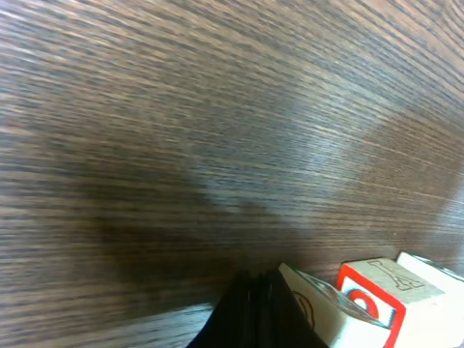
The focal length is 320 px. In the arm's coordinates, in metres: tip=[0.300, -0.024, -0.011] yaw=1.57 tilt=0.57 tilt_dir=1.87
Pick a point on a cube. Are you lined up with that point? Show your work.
Cube: pixel (348, 329)
Where the gripper would land: (247, 275)
Error right in the picture ~ 0.014 m
Error up in the picture ~ -0.004 m
Picture right, in the arm's axes = (cos(yaw), sin(yaw)) = (cos(1.57), sin(1.57)) = (0.001, 1.000)
Picture up, in the arm's axes = (-sin(yaw), cos(yaw)) = (-1.000, 0.001)
Move = error right * picture right + error up * picture up = 0.014 * (0.001, 1.000) + (-0.004) * (-1.000, 0.001) = (0.004, 0.014) m
Target = tip + move = (0.300, -0.024) + (0.004, 0.014) = (0.304, -0.010) m
Distance to move = sqrt(0.004**2 + 0.014**2) = 0.015 m
Lined up (within 0.02 m)? 0.015 < 0.02, so yes
